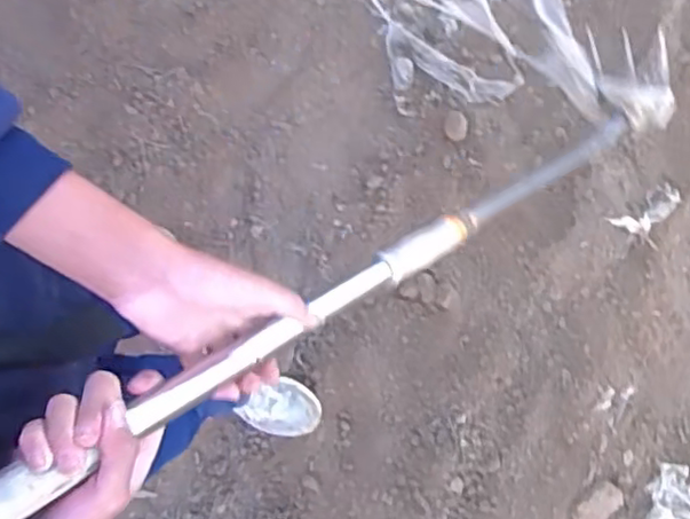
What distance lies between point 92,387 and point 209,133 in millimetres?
996

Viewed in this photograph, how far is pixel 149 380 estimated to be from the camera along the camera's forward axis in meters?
0.472

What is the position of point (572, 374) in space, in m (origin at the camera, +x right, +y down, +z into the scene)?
(0.421, 0.212, 1.281)

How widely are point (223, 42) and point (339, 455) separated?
0.806 m

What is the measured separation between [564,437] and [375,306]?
420 mm

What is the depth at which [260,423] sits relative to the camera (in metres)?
1.267

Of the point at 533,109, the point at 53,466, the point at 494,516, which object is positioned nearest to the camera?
the point at 53,466

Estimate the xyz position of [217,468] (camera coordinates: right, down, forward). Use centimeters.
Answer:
(-22.2, 37.1, 130.9)

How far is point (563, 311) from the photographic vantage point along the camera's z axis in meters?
1.305

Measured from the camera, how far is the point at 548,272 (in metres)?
1.304

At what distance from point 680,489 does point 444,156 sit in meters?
0.764

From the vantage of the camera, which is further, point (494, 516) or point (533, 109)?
point (533, 109)

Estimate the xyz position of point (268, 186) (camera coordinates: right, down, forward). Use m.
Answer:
(-0.141, -0.138, 1.394)

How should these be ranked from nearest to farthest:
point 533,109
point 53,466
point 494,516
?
point 53,466
point 494,516
point 533,109

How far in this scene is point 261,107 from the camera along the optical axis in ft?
4.580

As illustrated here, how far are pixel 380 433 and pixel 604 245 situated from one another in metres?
0.540

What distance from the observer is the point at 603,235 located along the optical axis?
4.239ft

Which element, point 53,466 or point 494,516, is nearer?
point 53,466

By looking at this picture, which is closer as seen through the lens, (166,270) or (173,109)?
(166,270)

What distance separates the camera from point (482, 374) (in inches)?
50.47

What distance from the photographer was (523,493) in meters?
1.227

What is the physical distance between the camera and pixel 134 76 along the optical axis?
4.549 feet

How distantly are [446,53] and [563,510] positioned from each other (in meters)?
0.890
